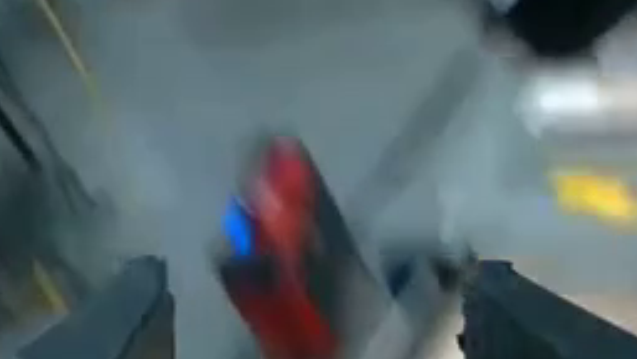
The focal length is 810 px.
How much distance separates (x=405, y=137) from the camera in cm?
265.3

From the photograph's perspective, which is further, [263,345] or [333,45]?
[333,45]

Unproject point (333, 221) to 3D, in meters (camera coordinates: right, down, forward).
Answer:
(0.035, 0.113, 2.211)

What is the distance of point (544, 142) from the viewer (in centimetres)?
76.2

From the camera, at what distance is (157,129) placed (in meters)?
3.59

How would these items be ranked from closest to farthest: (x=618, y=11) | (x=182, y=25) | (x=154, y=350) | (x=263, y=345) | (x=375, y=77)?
(x=154, y=350), (x=618, y=11), (x=263, y=345), (x=375, y=77), (x=182, y=25)

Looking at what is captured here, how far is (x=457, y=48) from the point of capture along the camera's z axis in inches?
117.88

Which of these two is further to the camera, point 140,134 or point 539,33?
point 140,134

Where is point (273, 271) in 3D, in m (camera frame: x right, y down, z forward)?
(-0.102, 0.201, 1.781)

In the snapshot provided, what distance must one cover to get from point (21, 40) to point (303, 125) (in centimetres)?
228.9

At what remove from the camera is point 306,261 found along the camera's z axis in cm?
190.5

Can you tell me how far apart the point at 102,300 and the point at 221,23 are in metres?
4.41

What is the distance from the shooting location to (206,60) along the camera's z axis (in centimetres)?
402.0

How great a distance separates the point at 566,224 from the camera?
62.2 centimetres

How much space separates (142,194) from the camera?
3163mm

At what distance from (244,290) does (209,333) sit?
50.0 cm

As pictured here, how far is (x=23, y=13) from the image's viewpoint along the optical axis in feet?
14.93

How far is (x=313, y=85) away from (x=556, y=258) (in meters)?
2.67

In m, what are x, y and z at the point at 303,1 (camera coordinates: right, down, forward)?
(-0.085, -0.934, 4.183)

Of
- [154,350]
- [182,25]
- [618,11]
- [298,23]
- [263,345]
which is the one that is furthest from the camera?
[182,25]

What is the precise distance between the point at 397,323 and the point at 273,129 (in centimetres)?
245.9

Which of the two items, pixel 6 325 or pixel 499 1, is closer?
pixel 499 1

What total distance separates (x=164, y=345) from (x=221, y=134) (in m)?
3.23
